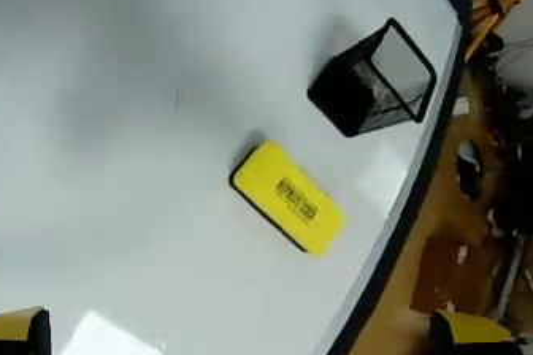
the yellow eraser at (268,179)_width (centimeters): 5.3
